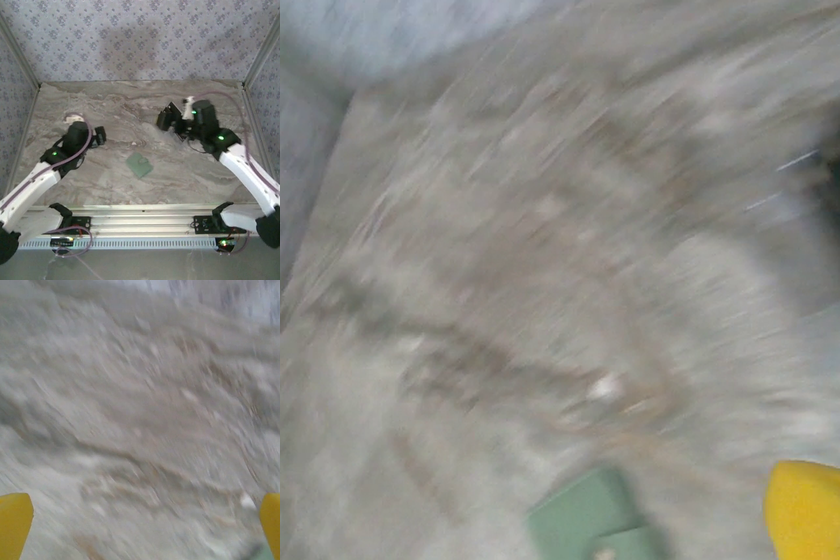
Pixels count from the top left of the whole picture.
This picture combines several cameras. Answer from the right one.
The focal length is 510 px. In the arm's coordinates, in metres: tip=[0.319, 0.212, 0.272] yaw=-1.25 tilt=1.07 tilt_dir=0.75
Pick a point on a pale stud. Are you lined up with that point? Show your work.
Pale stud: pixel (603, 556)
Spot straight below the gripper: (796, 533)
Offset right in the image ≈ -0.118 m
Offset up in the image ≈ -0.009 m
Image right, in the arm's axes = (cos(yaw), sin(yaw)) = (cos(-1.25), sin(-1.25)) = (0.315, -0.949)
Image up, in the arm's axes = (-sin(yaw), cos(yaw)) = (0.949, 0.315)
Move = offset right · image right + offset up · image up = -0.118 · (0.315, -0.949) + (-0.009) · (0.949, 0.315) = (-0.046, 0.109) m
Target = tip + move = (0.319, 0.212) + (-0.046, 0.109) = (0.273, 0.321) m
Distance to move = √((-0.046)² + 0.109²) = 0.118 m
Lined up (within 0.02 m)? 0.118 ≥ 0.02, so no
